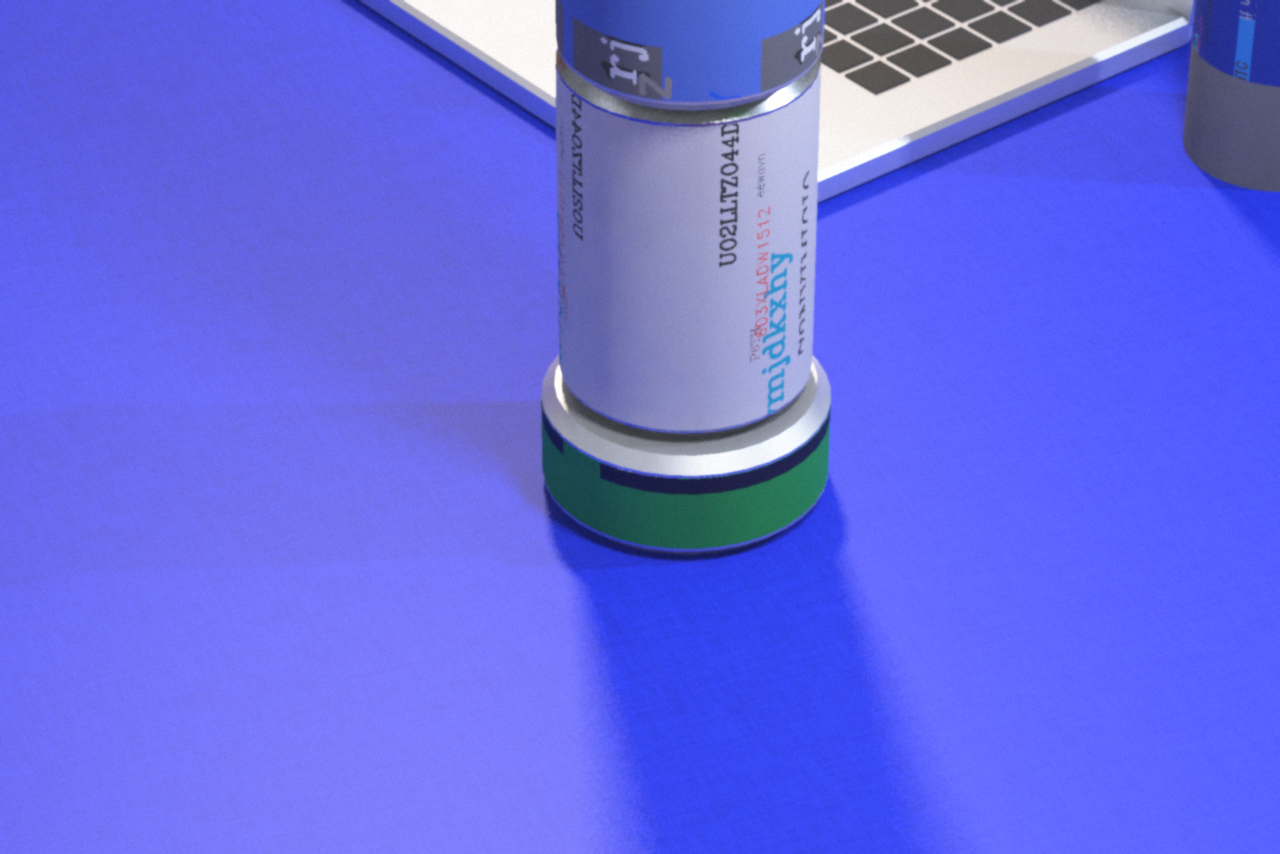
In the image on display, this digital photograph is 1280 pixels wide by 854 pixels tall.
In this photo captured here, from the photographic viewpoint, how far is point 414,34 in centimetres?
137.6

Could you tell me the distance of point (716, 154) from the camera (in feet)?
3.47

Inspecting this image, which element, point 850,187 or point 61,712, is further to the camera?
point 850,187

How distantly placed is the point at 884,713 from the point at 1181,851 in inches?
3.72

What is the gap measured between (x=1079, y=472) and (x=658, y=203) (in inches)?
6.87

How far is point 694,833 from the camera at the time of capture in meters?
1.03

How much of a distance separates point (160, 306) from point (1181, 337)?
323 millimetres

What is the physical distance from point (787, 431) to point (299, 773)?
0.18m

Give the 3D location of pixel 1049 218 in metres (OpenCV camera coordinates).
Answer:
(0.135, -0.069, 1.280)

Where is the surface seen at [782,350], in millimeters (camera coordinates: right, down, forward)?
(41, -22, 1108)

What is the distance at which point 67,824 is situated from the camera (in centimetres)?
103.0

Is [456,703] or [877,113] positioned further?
[877,113]

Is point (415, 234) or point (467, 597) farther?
point (415, 234)

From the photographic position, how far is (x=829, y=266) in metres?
1.26

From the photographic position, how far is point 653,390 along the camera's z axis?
1.10 meters

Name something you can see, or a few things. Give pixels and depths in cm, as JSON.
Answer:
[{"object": "can", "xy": [686, 255], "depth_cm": 107.6}]

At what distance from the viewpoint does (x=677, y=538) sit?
1.12 metres

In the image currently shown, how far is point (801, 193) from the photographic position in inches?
42.74
